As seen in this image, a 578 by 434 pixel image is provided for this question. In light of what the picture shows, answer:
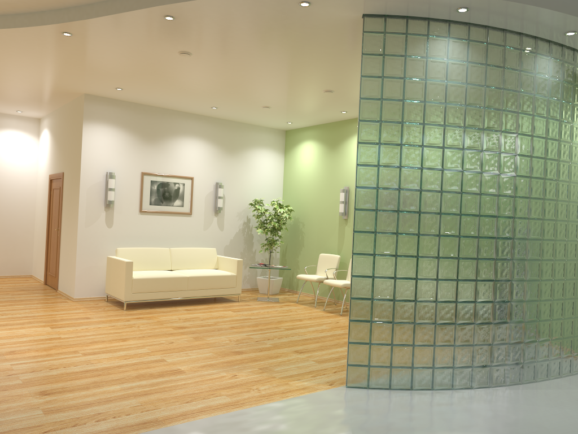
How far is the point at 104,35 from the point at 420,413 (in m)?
4.82

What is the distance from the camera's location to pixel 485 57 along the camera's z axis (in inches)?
182

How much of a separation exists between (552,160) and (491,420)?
2.61 metres

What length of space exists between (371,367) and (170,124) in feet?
20.1

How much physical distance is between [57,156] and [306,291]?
5.33 meters

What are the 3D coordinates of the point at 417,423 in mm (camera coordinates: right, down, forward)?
(964, 1548, 3757)

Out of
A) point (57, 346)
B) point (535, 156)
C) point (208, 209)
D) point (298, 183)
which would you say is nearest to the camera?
point (535, 156)

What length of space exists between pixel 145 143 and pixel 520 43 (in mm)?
6148

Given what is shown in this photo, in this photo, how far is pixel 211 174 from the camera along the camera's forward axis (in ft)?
31.3

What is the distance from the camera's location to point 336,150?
30.6 feet

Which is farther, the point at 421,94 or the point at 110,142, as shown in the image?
the point at 110,142

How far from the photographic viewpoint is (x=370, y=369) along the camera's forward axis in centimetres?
448

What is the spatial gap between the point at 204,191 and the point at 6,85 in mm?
3612

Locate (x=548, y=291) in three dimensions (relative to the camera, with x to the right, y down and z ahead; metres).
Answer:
(2.59, 0.74, 4.99)

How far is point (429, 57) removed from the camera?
4.52 metres

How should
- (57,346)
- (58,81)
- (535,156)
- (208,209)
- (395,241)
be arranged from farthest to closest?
(208,209), (58,81), (57,346), (535,156), (395,241)

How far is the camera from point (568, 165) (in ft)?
16.7

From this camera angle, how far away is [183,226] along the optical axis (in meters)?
9.19

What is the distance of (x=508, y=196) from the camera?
473 cm

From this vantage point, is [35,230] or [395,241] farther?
[35,230]

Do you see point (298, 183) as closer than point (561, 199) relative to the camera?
No

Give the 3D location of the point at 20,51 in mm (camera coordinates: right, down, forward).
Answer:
(-3247, -1997, 6056)

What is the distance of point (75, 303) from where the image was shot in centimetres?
785
